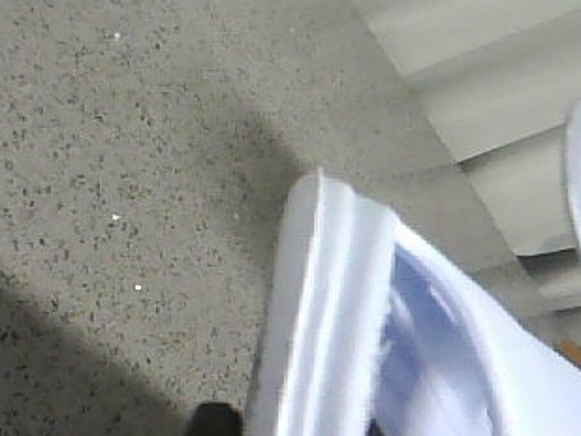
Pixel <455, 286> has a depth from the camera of 15 cm.
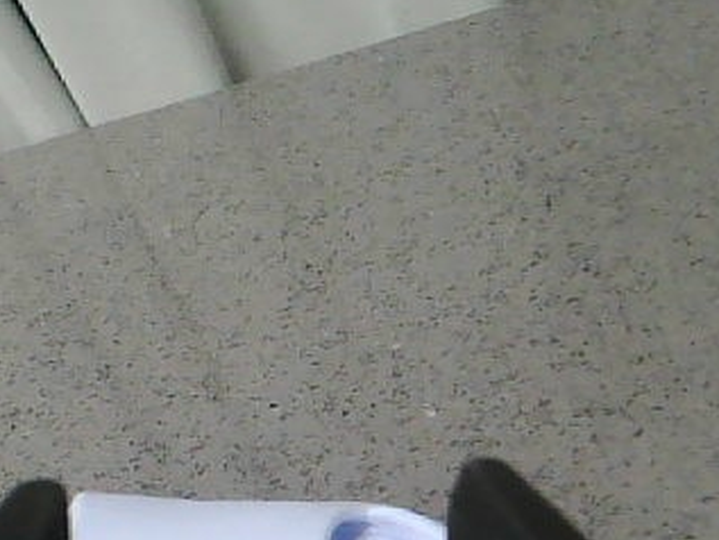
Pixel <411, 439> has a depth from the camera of 38 cm.
